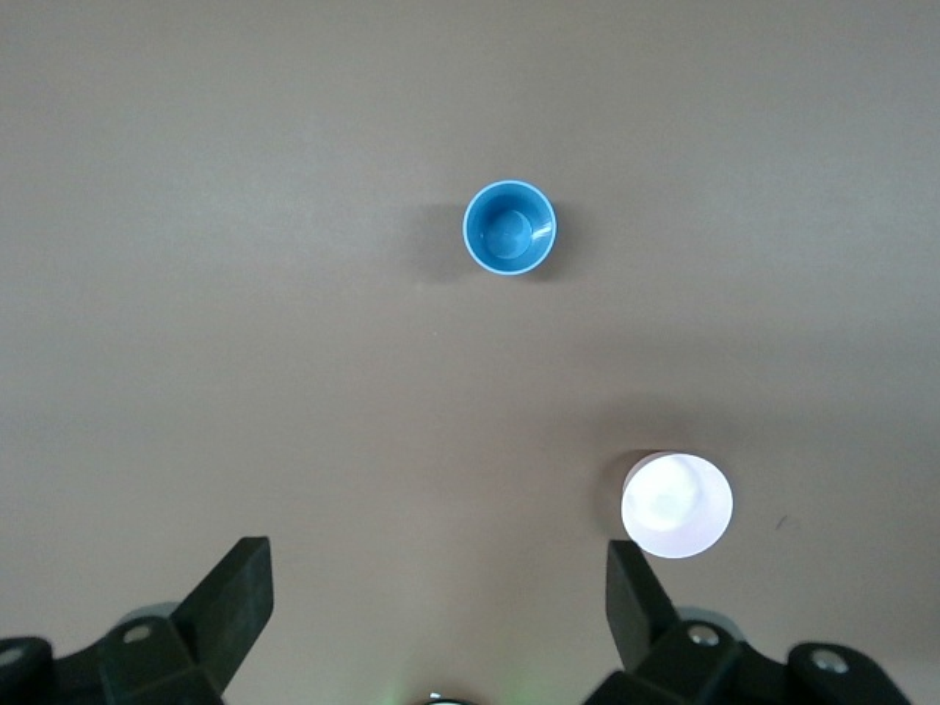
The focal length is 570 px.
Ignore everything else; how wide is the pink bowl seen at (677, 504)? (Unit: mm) 118 mm
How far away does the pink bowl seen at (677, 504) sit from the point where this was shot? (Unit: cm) 62.9 cm
